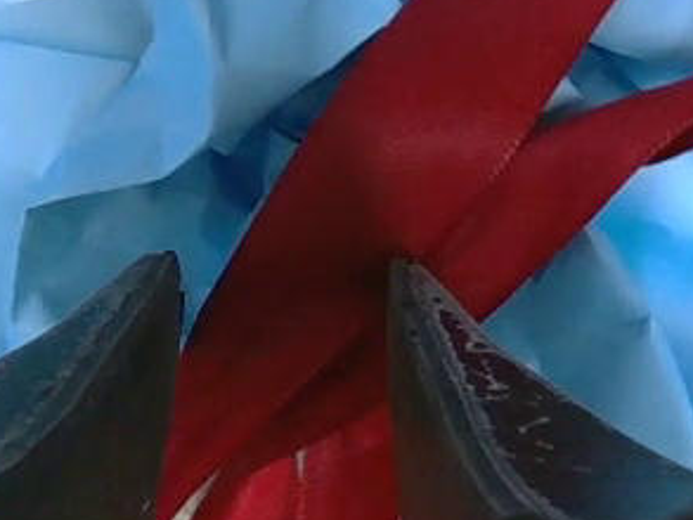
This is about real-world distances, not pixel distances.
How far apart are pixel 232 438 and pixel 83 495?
6.6 centimetres

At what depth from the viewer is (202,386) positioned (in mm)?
154

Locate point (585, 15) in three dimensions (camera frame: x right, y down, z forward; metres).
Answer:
(0.034, -0.035, 0.142)

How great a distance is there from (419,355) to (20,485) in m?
0.045

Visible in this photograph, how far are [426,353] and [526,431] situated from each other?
2.1 centimetres

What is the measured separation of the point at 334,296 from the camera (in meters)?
0.149

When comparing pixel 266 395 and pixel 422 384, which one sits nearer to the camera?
pixel 422 384

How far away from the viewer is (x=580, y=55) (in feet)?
0.486

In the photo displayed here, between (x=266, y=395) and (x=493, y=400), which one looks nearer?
(x=493, y=400)

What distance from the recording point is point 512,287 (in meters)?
0.143

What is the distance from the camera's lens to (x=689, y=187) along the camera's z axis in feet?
0.496

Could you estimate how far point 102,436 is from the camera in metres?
0.101

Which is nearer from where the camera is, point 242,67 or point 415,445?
point 415,445

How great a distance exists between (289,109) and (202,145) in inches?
0.61

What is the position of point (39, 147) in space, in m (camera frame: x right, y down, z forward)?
(-0.053, -0.020, 0.174)

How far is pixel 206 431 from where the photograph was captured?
157mm

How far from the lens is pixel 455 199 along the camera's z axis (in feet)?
0.466

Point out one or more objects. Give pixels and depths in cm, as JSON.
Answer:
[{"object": "dark red ribbon", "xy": [507, 62], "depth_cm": 14.1}]
